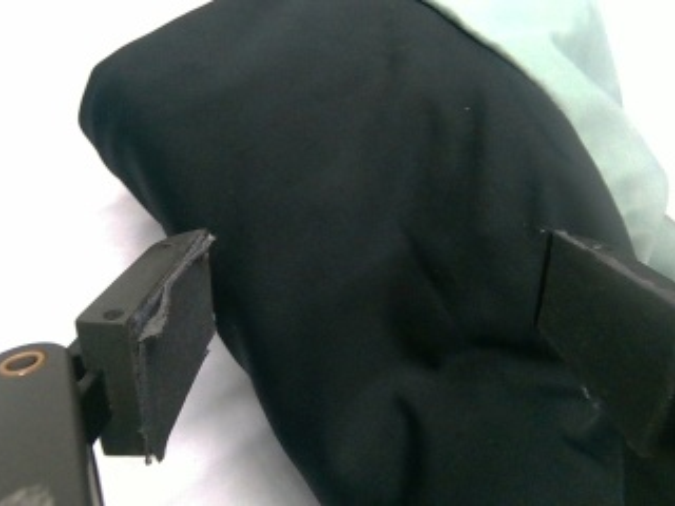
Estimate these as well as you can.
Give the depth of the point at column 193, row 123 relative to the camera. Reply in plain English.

Roughly 11.9 cm from the viewpoint.

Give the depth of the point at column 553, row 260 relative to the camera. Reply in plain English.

Roughly 9.8 cm from the viewpoint.

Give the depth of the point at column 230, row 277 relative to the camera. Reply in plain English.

Roughly 11.2 cm from the viewpoint.

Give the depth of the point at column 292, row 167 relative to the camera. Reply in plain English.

Roughly 12.1 cm from the viewpoint.

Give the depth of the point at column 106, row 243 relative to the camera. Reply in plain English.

Roughly 15.4 cm from the viewpoint.

